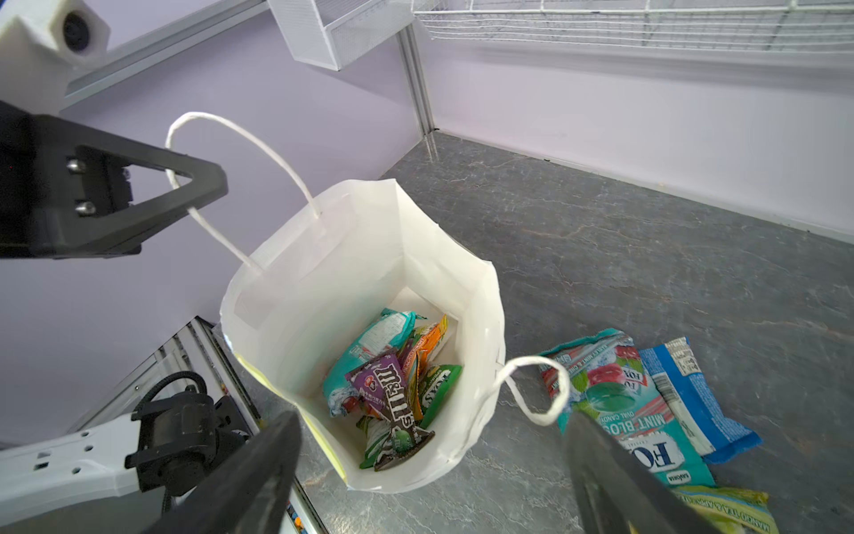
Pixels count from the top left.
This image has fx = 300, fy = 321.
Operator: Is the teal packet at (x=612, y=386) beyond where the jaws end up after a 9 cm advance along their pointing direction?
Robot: Yes
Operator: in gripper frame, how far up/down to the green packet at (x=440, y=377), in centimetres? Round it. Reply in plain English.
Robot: For the arm to point straight at the green packet at (x=440, y=377), its up/down shift in gripper coordinates is 18 cm down.
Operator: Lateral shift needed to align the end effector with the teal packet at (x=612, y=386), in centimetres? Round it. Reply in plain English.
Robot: The lateral offset of the teal packet at (x=612, y=386) from the gripper fingertips is 22 cm right.
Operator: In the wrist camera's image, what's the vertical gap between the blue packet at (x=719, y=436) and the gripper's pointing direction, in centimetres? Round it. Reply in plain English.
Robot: The gripper-frame vertical offset from the gripper line to the blue packet at (x=719, y=436) comes out to 21 cm down.
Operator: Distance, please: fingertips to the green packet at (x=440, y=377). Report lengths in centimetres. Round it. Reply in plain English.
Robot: The separation between the fingertips and the green packet at (x=440, y=377) measures 26 cm.
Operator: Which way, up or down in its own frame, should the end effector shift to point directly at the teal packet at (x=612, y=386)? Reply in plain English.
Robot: In the tool frame, pointing straight at the teal packet at (x=612, y=386) requires the gripper to move down.
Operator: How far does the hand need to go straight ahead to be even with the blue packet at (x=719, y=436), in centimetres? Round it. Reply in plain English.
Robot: The fingertips would come level with the blue packet at (x=719, y=436) after a forward move of 14 cm.
